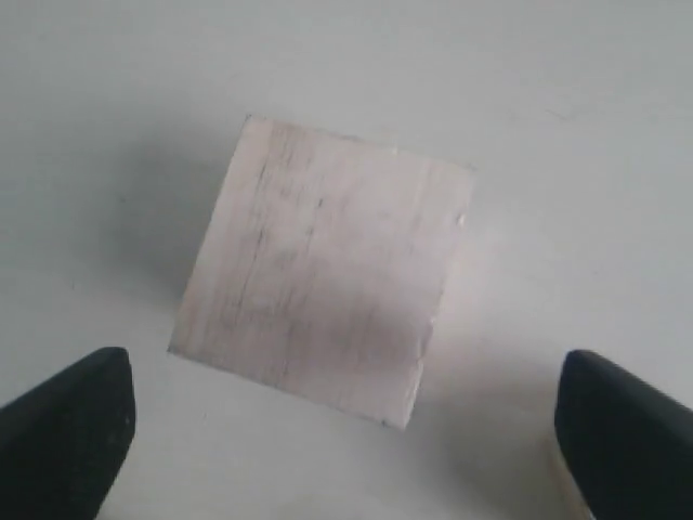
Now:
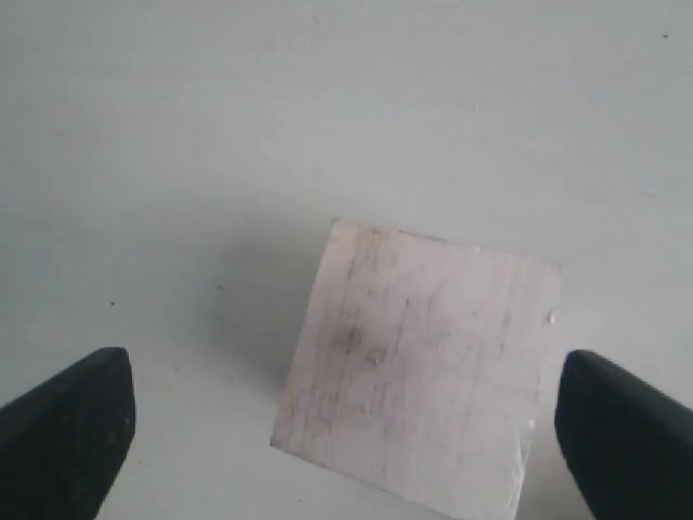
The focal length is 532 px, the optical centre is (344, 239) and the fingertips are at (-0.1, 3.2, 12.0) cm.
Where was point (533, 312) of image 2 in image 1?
[443, 213]
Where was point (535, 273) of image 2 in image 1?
[448, 175]
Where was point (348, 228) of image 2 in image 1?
[262, 123]
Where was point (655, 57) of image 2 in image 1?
out of view
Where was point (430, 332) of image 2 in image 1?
[341, 233]
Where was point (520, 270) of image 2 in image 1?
[434, 172]
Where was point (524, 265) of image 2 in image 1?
[438, 167]
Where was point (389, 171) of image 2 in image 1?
[309, 83]
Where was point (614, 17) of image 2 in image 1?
out of view
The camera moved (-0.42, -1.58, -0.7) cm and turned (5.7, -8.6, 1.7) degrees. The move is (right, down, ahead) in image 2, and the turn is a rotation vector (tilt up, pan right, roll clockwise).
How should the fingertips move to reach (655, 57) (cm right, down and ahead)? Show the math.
Same point in image 1: out of view, so can't triangulate
Depth by eye ≈ 24.8 cm
Right of the camera ≈ 14.3 cm
Down from the camera ≈ -8.4 cm
Offset = (right, down, depth) - fingertips = (14.3, -8.4, 24.8) - (-0.1, 3.2, 12.0) = (14.4, -11.6, 12.8) cm
Would closing now pinch that exact spot? no
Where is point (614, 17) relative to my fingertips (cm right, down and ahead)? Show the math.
Same point in image 1: out of view, so can't triangulate
Depth by eye ≈ 25.9 cm
Right of the camera ≈ 12.9 cm
Down from the camera ≈ -10.7 cm
Offset = (right, down, depth) - fingertips = (12.9, -10.7, 25.9) - (-0.1, 3.2, 12.0) = (13.0, -13.9, 13.9) cm
Would closing now pinch that exact spot? no
